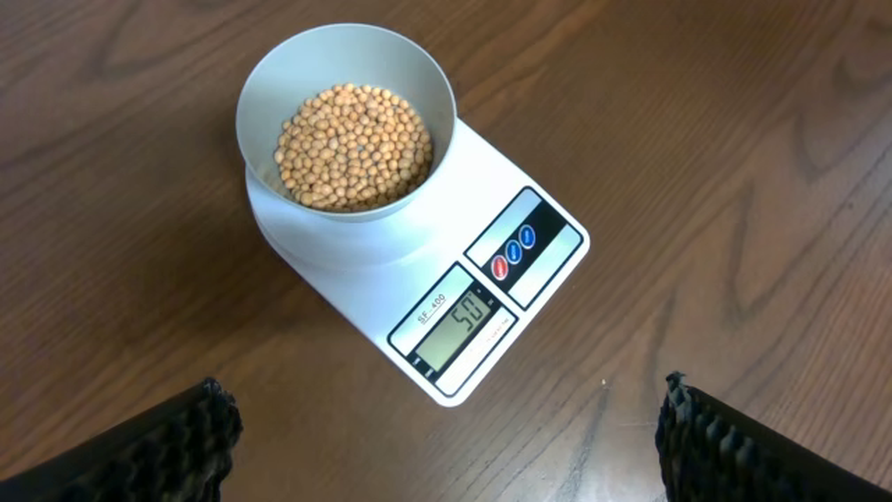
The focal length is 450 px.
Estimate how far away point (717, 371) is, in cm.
30.8
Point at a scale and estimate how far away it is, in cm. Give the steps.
Position in the image: (441, 272)
Edges: (260, 62), (526, 327)
Size in pixels = sqrt((526 - 260)^2 + (327 - 62)^2) = 375 px
Real size ≈ 22.4 cm
Distance = focal length * real size / size in pixels = 450 * 22.4 / 375 = 26.9 cm
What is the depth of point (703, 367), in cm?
30.8
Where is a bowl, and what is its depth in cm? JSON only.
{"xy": [360, 55], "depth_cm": 28.1}
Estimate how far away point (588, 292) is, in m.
0.317
